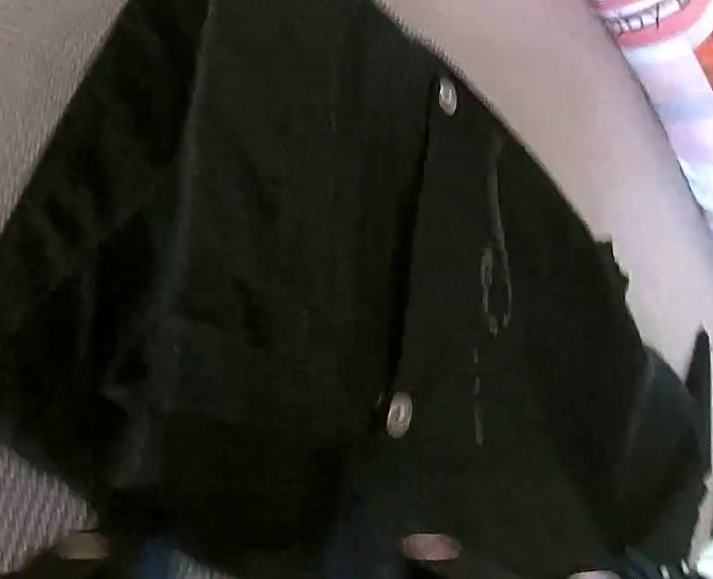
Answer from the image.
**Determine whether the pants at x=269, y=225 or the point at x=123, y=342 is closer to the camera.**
Looks like the point at x=123, y=342.

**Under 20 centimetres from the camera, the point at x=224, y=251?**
yes

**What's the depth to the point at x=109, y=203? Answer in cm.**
13.3 centimetres or so.

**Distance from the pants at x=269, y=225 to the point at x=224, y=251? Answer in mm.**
I get 16 millimetres.

